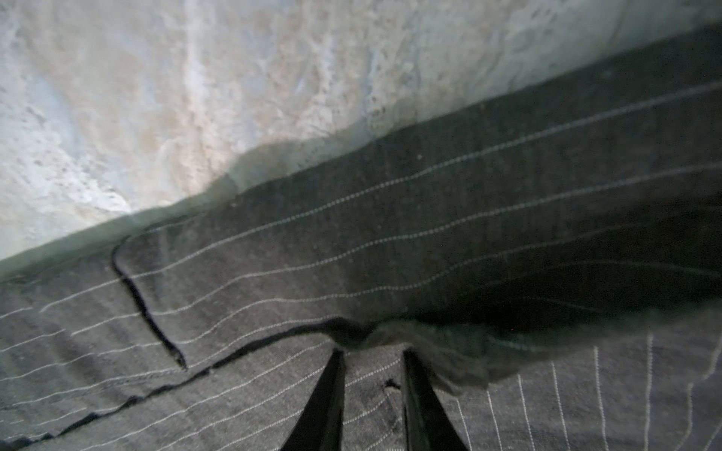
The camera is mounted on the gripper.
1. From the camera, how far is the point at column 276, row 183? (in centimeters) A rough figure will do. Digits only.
7
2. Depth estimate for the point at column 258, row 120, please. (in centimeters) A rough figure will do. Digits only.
7
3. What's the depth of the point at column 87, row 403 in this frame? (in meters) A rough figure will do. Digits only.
0.11
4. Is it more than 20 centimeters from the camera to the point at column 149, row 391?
No
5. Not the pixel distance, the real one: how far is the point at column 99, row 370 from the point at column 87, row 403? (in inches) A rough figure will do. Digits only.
1
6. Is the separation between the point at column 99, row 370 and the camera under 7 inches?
Yes
